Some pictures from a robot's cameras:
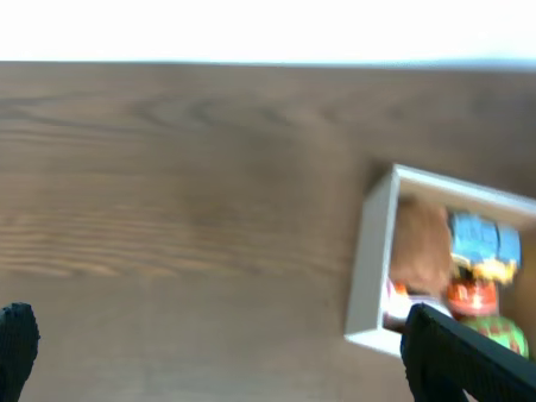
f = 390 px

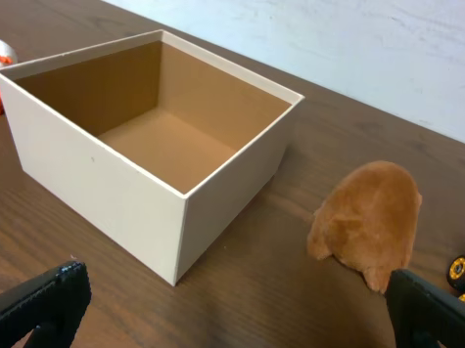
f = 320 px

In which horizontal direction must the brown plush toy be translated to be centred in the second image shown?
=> Left.
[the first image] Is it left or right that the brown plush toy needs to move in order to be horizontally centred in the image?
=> Left.
